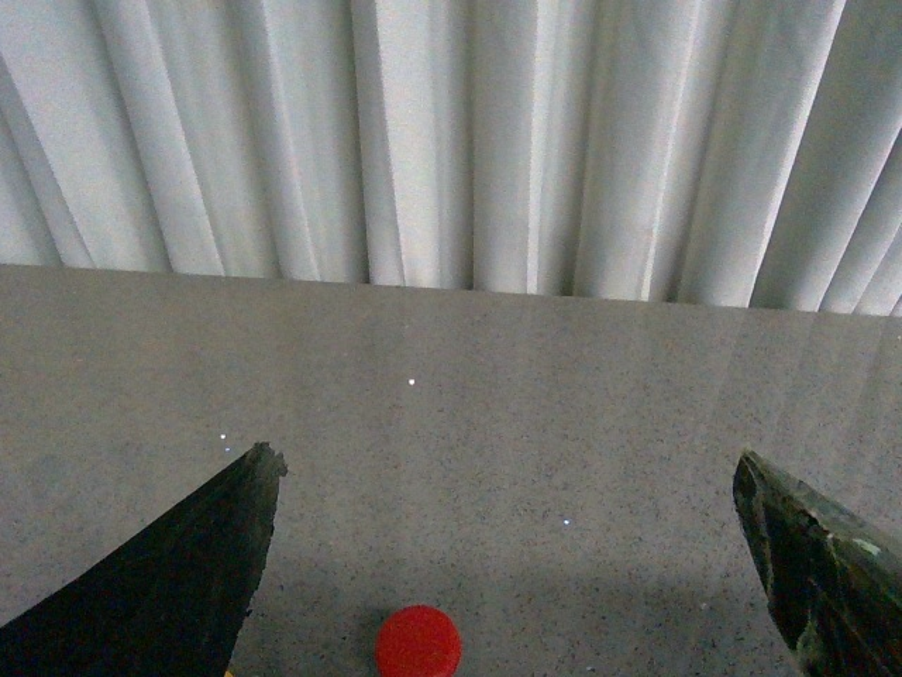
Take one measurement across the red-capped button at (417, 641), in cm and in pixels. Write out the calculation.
Real size ≈ 3.7 cm
Edge pixels: (377, 641), (461, 641)
Size in the image = 461 - 377 = 84 px
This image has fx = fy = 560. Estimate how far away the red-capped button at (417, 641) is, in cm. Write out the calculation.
Depth = focal length × real size / size in the image = 560 × 3.7 / 84 = 24.7 cm
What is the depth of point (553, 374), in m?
0.556
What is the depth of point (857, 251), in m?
0.620
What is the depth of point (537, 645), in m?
0.315
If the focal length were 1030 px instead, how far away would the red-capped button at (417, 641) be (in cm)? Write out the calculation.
Depth = focal length × real size / size in the image = 1030 × 3.7 / 84 = 45.4 cm
